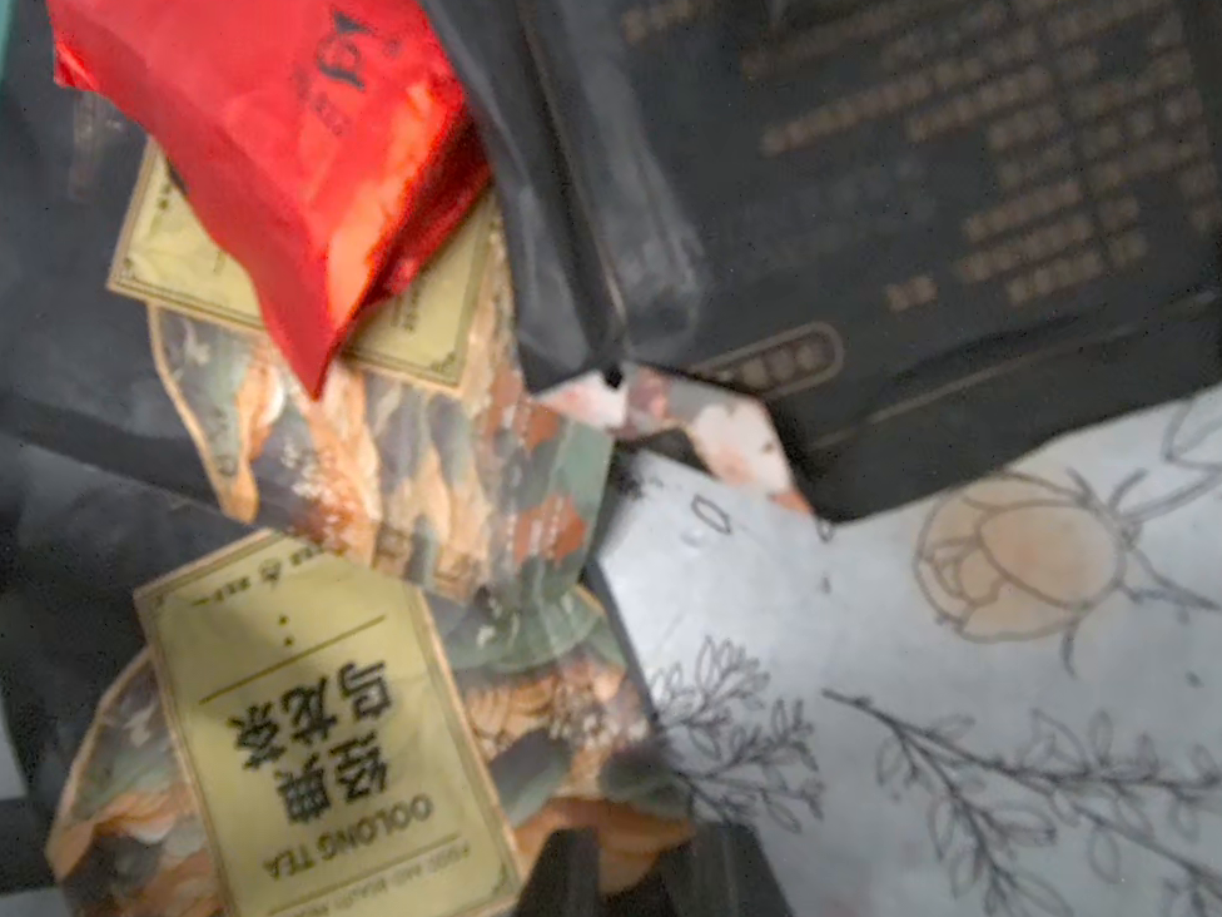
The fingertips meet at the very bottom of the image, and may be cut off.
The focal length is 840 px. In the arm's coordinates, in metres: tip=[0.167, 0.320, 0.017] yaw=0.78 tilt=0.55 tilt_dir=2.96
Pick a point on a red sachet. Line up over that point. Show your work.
Red sachet: pixel (236, 13)
Where the gripper would land: (659, 860)
Offset right in the image ≈ -0.037 m
Offset up in the image ≈ 0.086 m
Image right, in the arm's axes = (cos(yaw), sin(yaw)) = (cos(0.78), sin(0.78)) = (0.711, 0.703)
Image up, in the arm's axes = (-sin(yaw), cos(yaw)) = (-0.703, 0.711)
Move = offset right × image right + offset up × image up = -0.037 × (0.711, 0.703) + 0.086 × (-0.703, 0.711) = (-0.087, 0.035) m
Target = tip + move = (0.167, 0.320) + (-0.087, 0.035) = (0.080, 0.355) m
Distance to move = √((-0.087)² + 0.035²) = 0.094 m
Lined up already (within 0.02 m)? 0.094 ≥ 0.02, so no
